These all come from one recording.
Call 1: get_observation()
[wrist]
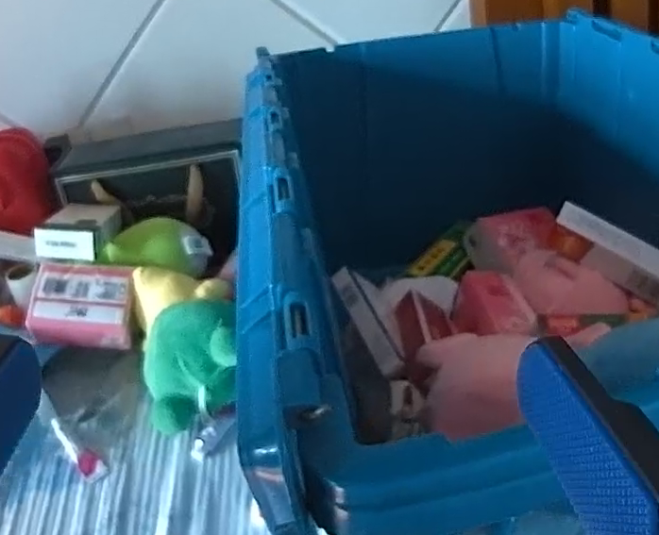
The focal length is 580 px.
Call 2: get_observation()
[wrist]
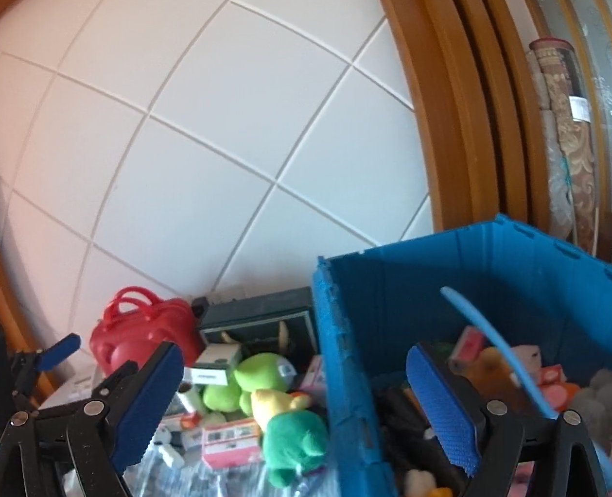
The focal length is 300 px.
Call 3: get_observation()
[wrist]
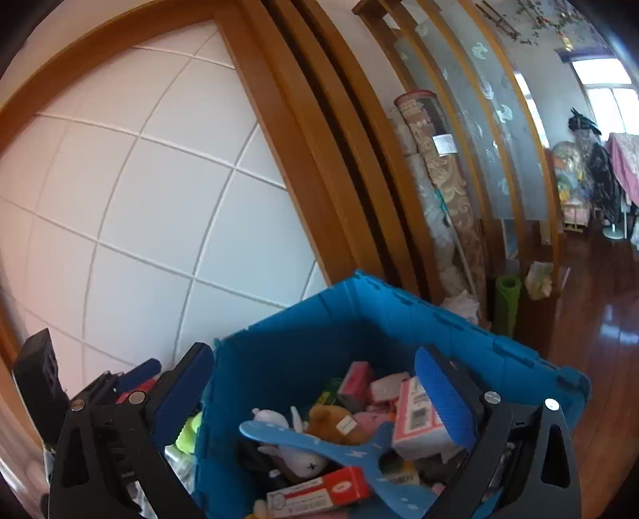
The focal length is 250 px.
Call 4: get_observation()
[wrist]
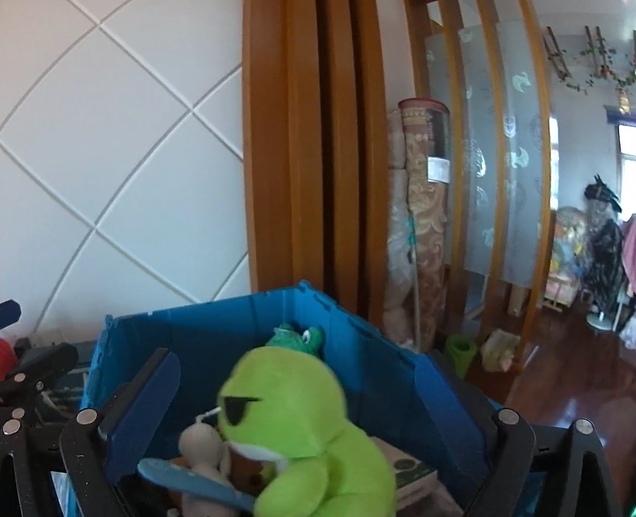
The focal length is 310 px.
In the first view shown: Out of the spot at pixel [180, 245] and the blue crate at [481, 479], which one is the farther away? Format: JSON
{"estimate": "spot at pixel [180, 245]"}
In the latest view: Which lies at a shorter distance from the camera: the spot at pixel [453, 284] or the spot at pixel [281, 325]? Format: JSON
{"estimate": "spot at pixel [281, 325]"}
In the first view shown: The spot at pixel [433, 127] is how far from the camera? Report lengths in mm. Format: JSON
{"estimate_mm": 674}
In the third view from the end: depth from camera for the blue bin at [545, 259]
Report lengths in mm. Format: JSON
{"estimate_mm": 383}
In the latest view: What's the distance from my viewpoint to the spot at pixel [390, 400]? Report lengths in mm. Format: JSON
{"estimate_mm": 380}
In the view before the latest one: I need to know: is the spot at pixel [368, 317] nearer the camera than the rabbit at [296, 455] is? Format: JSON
{"estimate": false}
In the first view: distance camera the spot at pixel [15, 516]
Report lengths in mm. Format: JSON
{"estimate_mm": 458}
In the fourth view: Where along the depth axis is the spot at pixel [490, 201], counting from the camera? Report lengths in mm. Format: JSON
{"estimate_mm": 1170}
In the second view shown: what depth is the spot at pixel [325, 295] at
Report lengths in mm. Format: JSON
{"estimate_mm": 391}
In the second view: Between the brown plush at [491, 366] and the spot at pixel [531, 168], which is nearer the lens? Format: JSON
{"estimate": "brown plush at [491, 366]"}
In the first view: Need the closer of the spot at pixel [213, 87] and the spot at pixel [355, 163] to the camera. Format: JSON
{"estimate": "spot at pixel [355, 163]"}
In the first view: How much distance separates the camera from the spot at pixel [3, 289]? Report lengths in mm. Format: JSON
{"estimate_mm": 685}
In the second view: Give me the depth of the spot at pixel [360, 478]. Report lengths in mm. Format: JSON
{"estimate_mm": 147}
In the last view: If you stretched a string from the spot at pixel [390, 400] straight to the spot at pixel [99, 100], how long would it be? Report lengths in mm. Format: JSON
{"estimate_mm": 924}
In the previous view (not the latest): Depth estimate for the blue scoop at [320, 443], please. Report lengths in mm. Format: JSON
{"estimate_mm": 248}
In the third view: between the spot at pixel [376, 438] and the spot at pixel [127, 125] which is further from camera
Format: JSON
{"estimate": "spot at pixel [127, 125]"}
